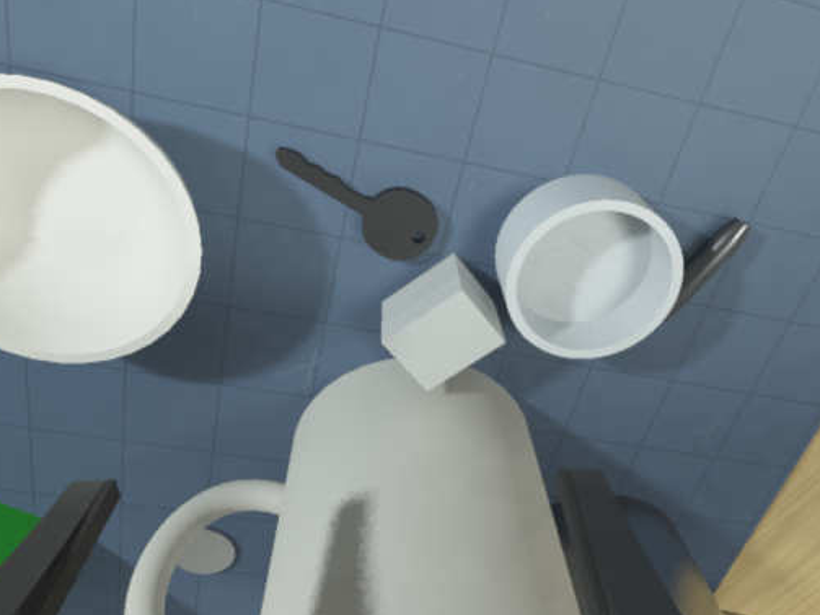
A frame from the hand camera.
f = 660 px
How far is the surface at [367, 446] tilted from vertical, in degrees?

0 degrees

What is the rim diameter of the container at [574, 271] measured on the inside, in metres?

0.045 m

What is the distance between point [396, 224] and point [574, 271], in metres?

0.058 m

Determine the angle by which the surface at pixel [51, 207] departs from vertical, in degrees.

90 degrees

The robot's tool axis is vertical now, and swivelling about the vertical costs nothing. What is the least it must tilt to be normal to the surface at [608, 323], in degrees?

89 degrees

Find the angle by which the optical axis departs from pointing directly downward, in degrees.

30 degrees

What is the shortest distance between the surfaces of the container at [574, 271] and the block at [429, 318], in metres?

0.005 m

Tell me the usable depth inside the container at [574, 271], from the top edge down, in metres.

0.016 m

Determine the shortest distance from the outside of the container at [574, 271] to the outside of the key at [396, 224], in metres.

0.019 m

